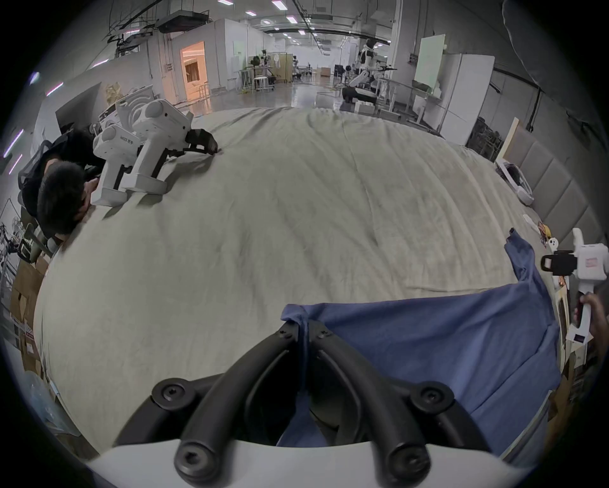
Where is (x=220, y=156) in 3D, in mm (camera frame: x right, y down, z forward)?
(-186, -198, 342)

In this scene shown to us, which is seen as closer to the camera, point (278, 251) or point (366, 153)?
point (278, 251)

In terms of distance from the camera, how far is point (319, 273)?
19.0 centimetres

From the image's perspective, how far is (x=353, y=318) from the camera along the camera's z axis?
5.62 inches

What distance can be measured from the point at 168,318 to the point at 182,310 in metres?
0.02

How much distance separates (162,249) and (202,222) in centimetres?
7.1

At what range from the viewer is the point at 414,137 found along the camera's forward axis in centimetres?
51.6

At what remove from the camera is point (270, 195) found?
26.1 centimetres

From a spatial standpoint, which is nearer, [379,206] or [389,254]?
[389,254]

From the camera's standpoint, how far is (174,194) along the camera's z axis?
268mm

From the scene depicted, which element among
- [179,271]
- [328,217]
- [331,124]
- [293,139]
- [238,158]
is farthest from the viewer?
[331,124]

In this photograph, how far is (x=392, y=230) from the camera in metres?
0.23

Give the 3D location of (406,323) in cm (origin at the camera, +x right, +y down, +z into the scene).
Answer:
(9.8, 7.5, 14.5)

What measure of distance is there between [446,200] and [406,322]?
0.964ft

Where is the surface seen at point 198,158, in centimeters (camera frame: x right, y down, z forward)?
(-24.7, -20.3, 34.4)

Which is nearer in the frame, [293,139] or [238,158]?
[238,158]

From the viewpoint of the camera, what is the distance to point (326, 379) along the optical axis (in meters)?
0.07

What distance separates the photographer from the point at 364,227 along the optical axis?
9.08 inches

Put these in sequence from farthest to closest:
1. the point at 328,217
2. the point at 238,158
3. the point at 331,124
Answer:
the point at 331,124
the point at 238,158
the point at 328,217

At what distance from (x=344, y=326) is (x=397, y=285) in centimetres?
8.6

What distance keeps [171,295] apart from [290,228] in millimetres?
167

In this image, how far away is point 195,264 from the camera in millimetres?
189

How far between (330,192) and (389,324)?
0.664ft
